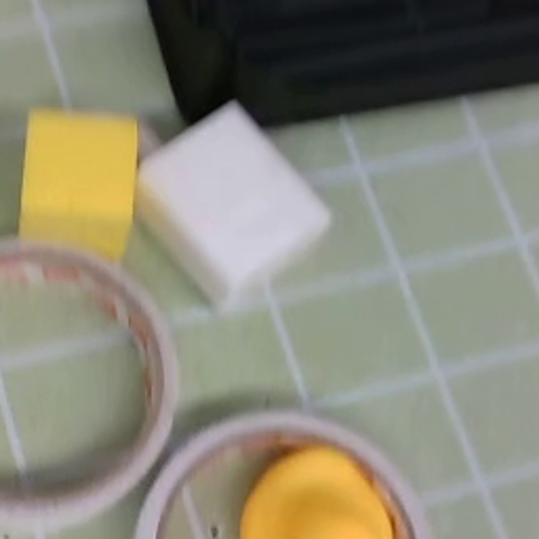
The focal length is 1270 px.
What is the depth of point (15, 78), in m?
0.457
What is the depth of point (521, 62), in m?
0.470
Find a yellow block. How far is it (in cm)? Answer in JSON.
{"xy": [81, 180], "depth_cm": 40.8}
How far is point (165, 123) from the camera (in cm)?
46.1
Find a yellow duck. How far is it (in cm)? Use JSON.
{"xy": [318, 533], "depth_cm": 37.9}
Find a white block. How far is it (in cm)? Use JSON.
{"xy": [234, 203], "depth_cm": 41.9}
